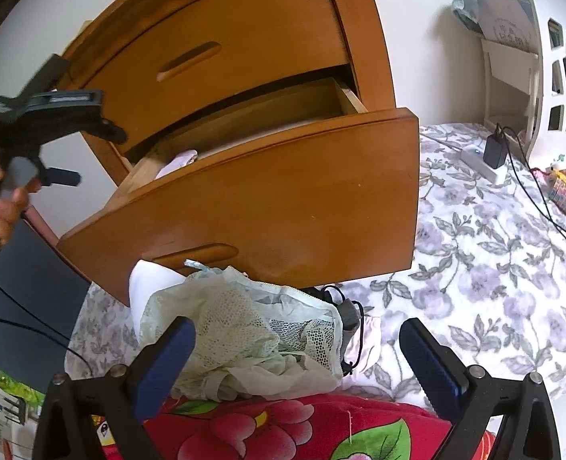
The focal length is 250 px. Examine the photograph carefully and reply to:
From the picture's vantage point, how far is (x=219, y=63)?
251 mm

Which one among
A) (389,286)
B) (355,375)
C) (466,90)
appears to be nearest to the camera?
(355,375)

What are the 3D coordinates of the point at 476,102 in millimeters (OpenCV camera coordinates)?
(590, -416, 511)

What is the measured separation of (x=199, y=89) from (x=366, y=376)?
426 millimetres

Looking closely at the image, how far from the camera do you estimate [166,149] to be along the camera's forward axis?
440 millimetres

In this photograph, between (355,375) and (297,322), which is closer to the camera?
(297,322)

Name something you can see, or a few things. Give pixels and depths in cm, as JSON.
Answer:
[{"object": "red flowered blanket", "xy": [290, 440], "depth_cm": 9.3}]

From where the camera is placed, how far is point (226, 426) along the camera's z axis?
0.10 m

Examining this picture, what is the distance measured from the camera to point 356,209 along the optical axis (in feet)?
0.53

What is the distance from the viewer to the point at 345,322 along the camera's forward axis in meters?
0.23

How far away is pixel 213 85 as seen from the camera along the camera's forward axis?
0.27m

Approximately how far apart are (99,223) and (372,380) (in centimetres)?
34.4

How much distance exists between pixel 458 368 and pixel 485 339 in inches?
10.69

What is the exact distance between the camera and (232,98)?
39.5cm

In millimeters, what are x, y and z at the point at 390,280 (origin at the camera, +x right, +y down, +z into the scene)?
(158, 73, 331)

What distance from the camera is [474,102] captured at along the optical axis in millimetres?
512

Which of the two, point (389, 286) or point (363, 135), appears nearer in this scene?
point (363, 135)

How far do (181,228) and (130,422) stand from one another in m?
0.15
